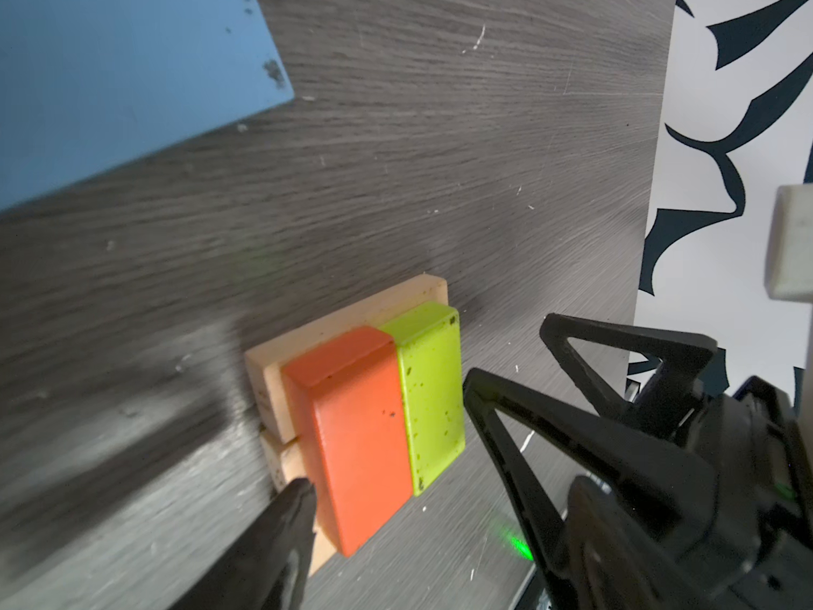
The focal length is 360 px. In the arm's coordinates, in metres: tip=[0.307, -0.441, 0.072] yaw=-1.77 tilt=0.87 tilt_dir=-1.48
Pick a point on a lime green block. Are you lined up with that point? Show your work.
Lime green block: pixel (426, 330)
Spot straight below the gripper: (374, 459)
Error right in the picture: about 0.022 m
Error up in the picture: about 0.033 m
Picture right, in the arm's axes = (cos(yaw), sin(yaw)) = (cos(-1.77), sin(-1.77)) = (-0.198, -0.980)
Picture up, in the arm's axes = (-sin(yaw), cos(yaw)) = (0.980, -0.198)
Move = error right * picture right + error up * picture up = 0.022 * (-0.198, -0.980) + 0.033 * (0.980, -0.198) = (0.028, -0.028) m
Target = tip + move = (0.307, -0.441) + (0.028, -0.028) = (0.335, -0.469) m
Distance to move = sqrt(0.028^2 + (-0.028)^2) = 0.040 m
Lined up (within 0.02 m)? 0.040 >= 0.02, so no
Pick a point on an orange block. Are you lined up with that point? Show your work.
Orange block: pixel (344, 389)
Spot straight below the gripper: (374, 459)
Error right in the picture: about -0.009 m
Error up in the picture: about 0.026 m
Picture right, in the arm's axes = (cos(yaw), sin(yaw)) = (cos(-1.77), sin(-1.77)) = (-0.198, -0.980)
Picture up, in the arm's axes = (-sin(yaw), cos(yaw)) = (0.980, -0.198)
Move = error right * picture right + error up * picture up = -0.009 * (-0.198, -0.980) + 0.026 * (0.980, -0.198) = (0.027, 0.004) m
Target = tip + move = (0.307, -0.441) + (0.027, 0.004) = (0.334, -0.437) m
Distance to move = sqrt(0.027^2 + 0.004^2) = 0.027 m
Lined up (within 0.02 m)? 0.027 >= 0.02, so no
